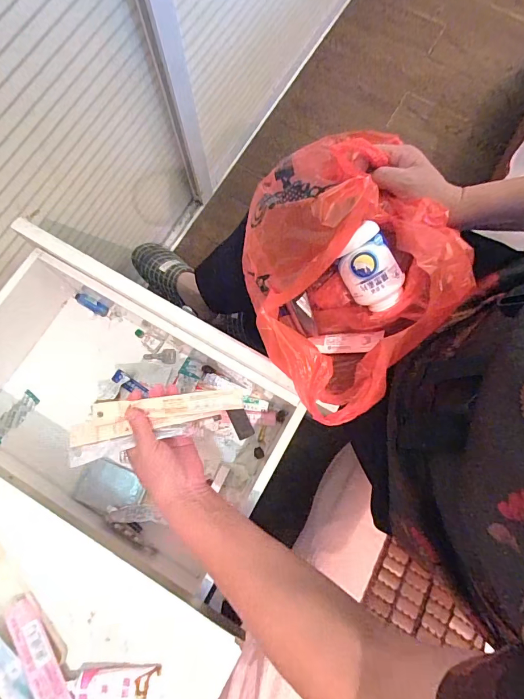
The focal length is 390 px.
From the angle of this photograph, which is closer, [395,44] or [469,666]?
[469,666]

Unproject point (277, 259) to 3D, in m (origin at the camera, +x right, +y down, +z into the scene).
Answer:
(0.016, -0.095, 0.404)

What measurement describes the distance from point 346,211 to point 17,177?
0.528m

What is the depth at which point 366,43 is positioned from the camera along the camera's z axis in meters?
1.262

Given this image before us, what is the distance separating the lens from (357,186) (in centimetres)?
37.7

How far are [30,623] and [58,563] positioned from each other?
2.16 inches

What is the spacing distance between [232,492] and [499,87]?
1541 mm

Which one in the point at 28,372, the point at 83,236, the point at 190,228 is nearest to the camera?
the point at 28,372

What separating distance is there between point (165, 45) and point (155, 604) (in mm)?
869

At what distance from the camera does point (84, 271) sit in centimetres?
53.4

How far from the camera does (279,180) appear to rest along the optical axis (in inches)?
17.58

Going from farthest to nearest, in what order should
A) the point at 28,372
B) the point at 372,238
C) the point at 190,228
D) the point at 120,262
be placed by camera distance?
the point at 190,228
the point at 120,262
the point at 28,372
the point at 372,238

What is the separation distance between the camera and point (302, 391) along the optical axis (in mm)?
360

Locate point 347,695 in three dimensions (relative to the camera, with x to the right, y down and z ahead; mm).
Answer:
(60, 243, 278)

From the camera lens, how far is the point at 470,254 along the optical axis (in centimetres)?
38.9

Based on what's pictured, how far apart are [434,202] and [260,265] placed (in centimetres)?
19.0

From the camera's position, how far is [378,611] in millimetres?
488

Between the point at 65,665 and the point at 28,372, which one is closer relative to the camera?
the point at 65,665

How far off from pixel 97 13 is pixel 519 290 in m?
0.683

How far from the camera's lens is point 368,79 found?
1.240 meters

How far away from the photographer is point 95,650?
399mm

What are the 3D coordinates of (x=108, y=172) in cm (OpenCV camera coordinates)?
(-31.1, -36.0, 77.1)

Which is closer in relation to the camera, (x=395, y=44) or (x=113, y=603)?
(x=113, y=603)
